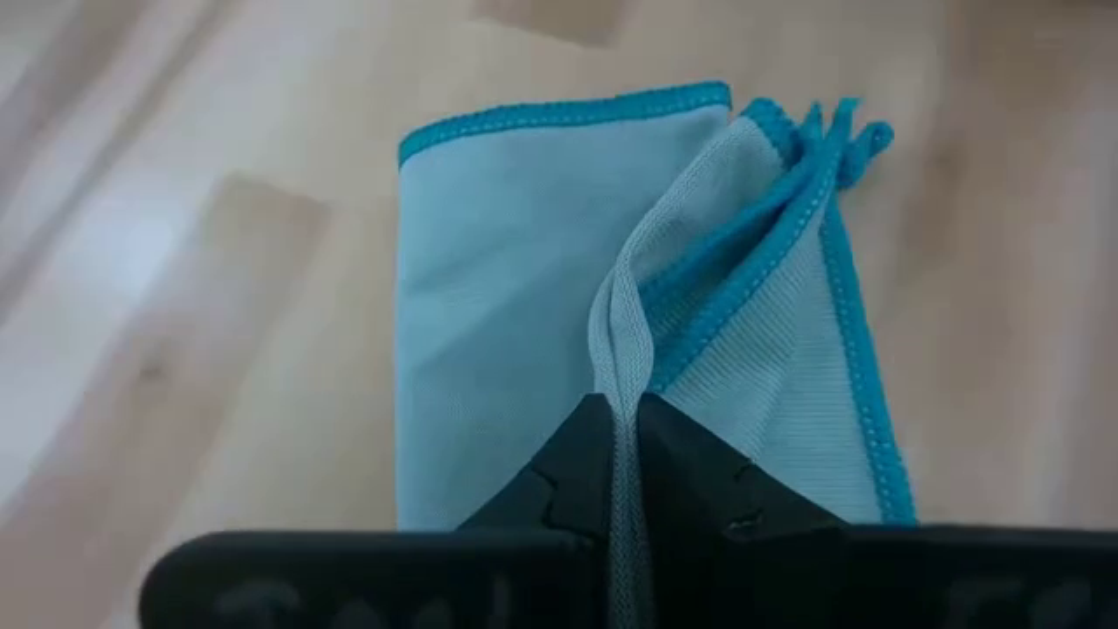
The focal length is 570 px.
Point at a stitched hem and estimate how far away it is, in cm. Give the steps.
Position in the image: (666, 102)
Endpoints: (401, 144), (728, 87)
Size in the image = sqrt((728 - 401)^2 + (144 - 87)^2) = 332 px
Actual size ≈ 8.9 cm
Distance = focal length * actual size / size in the image = 570 * 8.9 / 332 = 15.3 cm
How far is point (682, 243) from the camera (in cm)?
13.8
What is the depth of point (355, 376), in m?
0.140
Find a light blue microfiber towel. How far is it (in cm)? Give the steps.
Position in the image: (626, 261)
Endpoints: (396, 370), (870, 342)
Size in the image = sqrt((870 - 396)^2 + (370 - 342)^2) = 475 px
Actual size ≈ 11.2 cm
Distance = focal length * actual size / size in the image = 570 * 11.2 / 475 = 13.4 cm
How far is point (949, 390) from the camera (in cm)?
12.8
